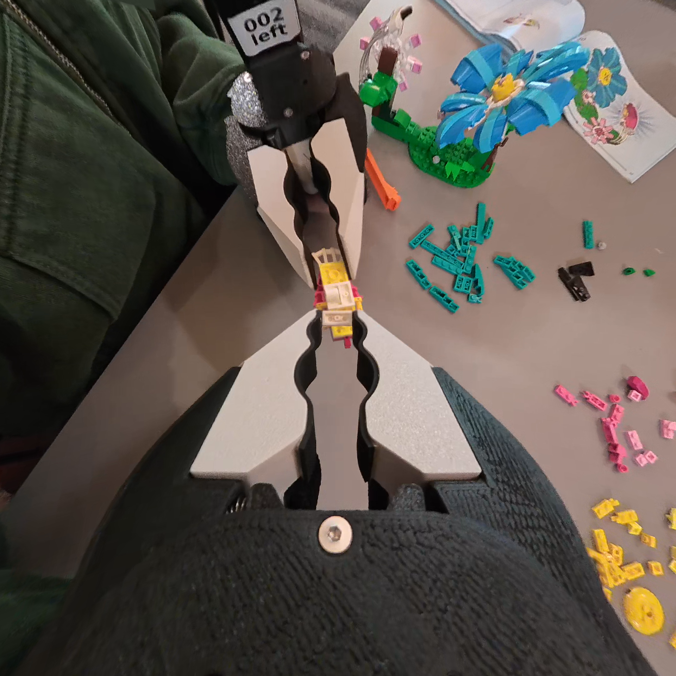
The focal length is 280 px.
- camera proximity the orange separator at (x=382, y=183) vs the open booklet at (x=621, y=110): the orange separator
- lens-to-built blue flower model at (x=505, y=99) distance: 241 mm
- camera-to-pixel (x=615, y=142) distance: 340 mm
